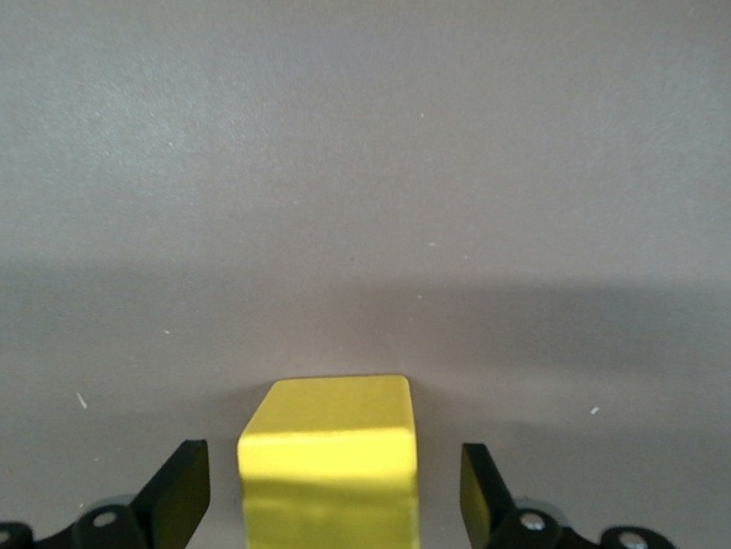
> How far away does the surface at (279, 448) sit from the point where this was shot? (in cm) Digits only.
13.4
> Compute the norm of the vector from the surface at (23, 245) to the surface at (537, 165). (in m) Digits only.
0.187
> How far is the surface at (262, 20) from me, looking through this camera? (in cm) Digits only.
16.8
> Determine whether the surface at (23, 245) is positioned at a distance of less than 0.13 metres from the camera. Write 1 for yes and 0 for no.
0
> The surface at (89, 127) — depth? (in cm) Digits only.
17.4
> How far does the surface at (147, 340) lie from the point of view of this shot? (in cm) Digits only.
18.2
